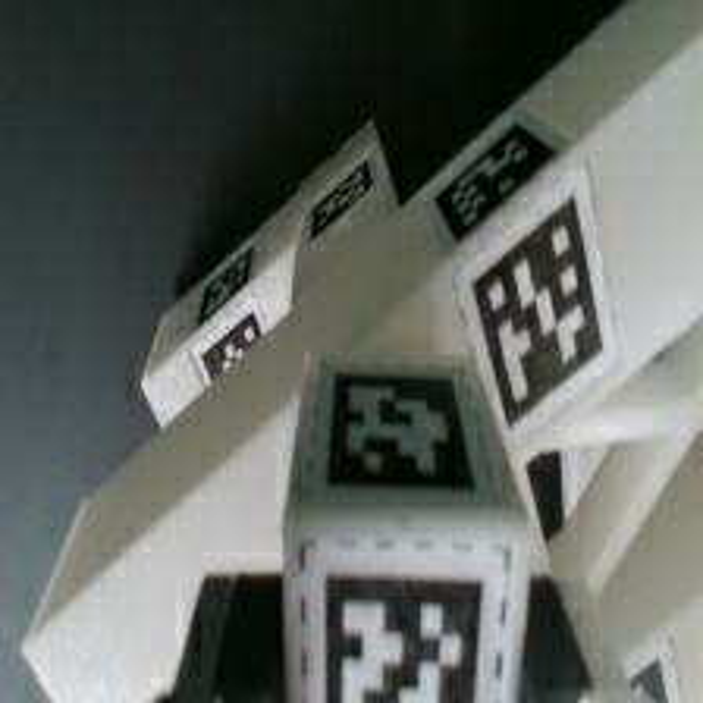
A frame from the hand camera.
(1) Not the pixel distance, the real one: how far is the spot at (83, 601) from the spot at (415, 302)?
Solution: About 0.077 m.
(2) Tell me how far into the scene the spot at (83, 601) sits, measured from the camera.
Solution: About 0.104 m.
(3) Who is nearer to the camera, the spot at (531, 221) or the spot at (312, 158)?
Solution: The spot at (531, 221).
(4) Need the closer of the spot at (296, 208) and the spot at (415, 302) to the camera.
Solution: The spot at (415, 302).
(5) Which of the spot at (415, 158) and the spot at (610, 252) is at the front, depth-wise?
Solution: The spot at (610, 252).
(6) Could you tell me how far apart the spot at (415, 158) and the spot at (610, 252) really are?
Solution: About 0.094 m.
